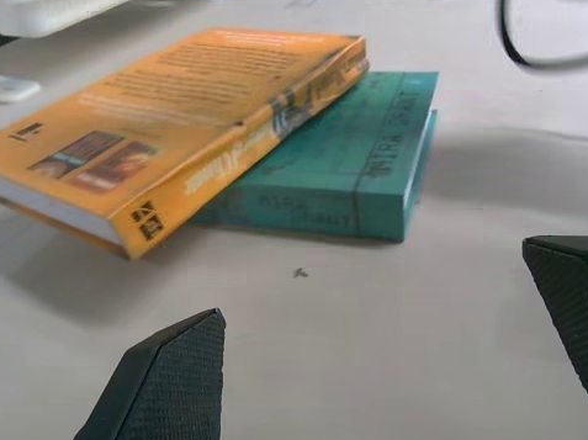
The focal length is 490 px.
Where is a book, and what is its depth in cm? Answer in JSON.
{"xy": [121, 159], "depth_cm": 25.3}
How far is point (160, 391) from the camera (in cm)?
7.5
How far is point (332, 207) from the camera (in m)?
0.261
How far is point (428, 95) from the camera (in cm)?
33.1
